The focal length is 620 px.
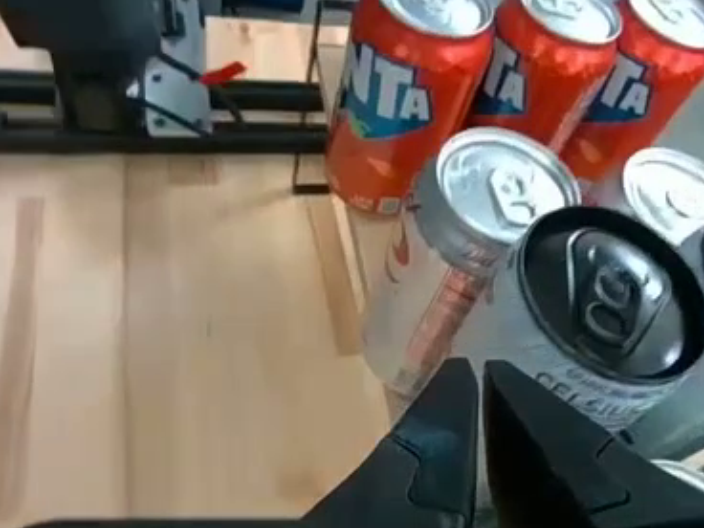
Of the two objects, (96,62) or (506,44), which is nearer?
(506,44)

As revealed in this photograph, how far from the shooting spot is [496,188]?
21.1 cm

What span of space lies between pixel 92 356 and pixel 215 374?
0.079 meters

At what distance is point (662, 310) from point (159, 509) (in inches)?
13.19

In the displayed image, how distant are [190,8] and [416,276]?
19.52 inches

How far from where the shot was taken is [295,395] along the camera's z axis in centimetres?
44.1

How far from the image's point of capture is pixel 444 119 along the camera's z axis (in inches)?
11.44

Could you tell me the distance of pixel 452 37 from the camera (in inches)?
10.21

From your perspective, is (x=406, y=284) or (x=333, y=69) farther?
(x=333, y=69)

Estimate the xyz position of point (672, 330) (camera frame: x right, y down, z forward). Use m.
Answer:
(0.081, 0.017, 0.147)

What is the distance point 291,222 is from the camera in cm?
52.6

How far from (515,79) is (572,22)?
37 mm

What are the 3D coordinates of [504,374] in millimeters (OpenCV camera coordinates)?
(24, 17, 94)

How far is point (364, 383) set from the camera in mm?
453

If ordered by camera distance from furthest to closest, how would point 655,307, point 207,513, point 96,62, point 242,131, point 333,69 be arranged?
point 242,131 > point 96,62 > point 333,69 > point 207,513 > point 655,307

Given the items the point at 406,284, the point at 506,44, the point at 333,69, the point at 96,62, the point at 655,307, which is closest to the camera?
the point at 655,307

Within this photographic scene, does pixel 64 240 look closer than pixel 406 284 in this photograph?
No

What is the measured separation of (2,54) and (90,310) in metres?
0.265

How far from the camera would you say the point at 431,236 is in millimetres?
212

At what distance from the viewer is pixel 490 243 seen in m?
0.201

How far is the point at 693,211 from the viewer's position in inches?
8.75

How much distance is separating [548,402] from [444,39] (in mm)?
211

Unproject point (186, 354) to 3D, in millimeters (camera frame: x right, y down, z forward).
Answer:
(-112, 63, 445)
